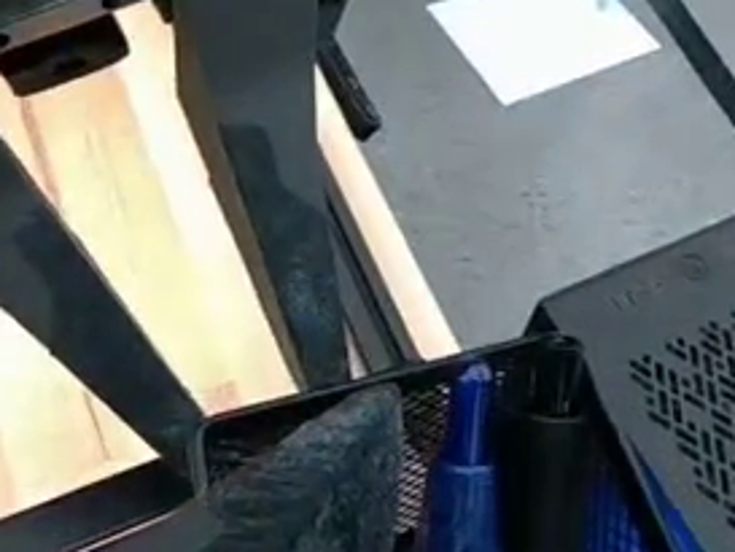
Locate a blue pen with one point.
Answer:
[456, 531]

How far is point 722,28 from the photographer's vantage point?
62.17 inches

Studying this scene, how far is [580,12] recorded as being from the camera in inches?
61.87

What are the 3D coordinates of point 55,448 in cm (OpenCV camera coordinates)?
(-11.7, 6.6, 35.2)

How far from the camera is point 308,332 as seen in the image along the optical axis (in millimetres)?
129

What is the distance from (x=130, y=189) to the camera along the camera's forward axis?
1.361 feet

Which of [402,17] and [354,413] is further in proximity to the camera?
[402,17]

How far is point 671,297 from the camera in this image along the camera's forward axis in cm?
58.2

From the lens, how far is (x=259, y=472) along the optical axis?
0.265ft

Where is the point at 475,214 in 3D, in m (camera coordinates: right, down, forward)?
(0.166, -0.094, 1.307)

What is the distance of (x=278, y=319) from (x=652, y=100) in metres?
1.465

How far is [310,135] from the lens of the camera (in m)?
0.127

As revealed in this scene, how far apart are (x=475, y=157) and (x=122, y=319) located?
50.20 inches

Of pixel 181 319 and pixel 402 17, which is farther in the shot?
pixel 402 17

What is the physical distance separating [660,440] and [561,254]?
768 mm

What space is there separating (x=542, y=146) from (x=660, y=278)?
2.732ft

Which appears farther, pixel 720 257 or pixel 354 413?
pixel 720 257

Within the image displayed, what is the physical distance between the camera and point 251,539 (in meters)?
0.068
